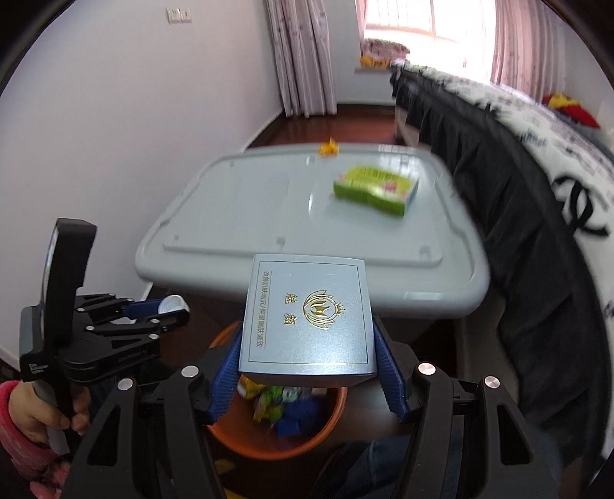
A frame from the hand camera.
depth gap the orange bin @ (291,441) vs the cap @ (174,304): 17.6cm
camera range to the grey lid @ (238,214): 43.4cm
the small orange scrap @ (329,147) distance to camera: 53.2cm
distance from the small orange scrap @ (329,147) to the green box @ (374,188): 22.3cm
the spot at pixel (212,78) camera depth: 81.7cm
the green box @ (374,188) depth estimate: 38.7cm
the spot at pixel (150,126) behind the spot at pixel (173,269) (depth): 21.6cm
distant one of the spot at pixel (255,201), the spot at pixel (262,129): the spot at pixel (262,129)
